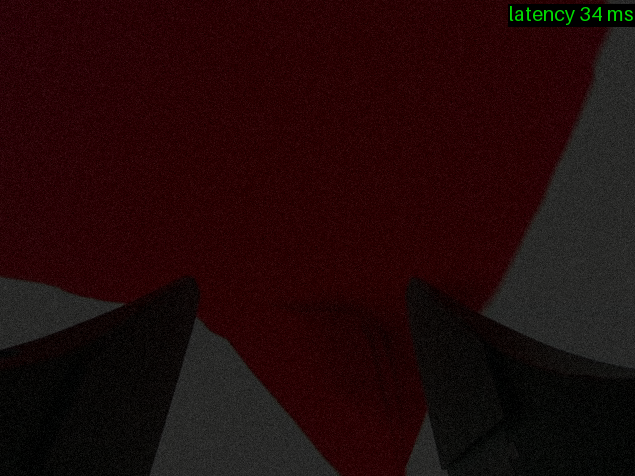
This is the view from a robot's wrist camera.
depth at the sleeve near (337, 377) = 25.9 centimeters
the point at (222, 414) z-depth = 28.9 centimeters
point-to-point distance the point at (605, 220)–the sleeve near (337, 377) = 18.3 centimeters
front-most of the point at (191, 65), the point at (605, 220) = The point at (605, 220)
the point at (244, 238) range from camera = 26.2 centimeters
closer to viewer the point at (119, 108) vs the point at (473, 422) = The point at (473, 422)
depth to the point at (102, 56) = 26.7 centimeters
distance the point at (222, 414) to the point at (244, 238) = 13.7 centimeters
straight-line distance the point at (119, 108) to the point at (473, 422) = 28.6 centimeters
